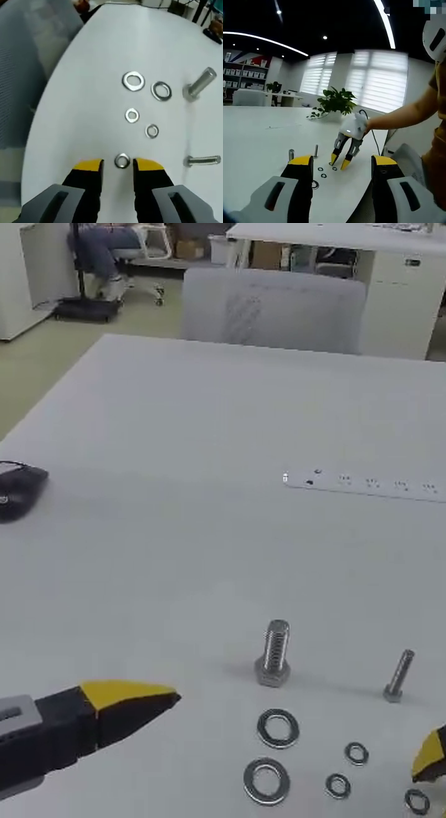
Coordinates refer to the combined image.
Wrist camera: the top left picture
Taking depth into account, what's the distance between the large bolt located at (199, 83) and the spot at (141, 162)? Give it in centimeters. 13.8 cm
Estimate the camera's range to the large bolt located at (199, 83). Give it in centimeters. 13.2 cm
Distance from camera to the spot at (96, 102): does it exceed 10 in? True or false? False
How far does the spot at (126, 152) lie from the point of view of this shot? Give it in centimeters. 13.7 cm
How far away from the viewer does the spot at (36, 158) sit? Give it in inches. 5.1 in
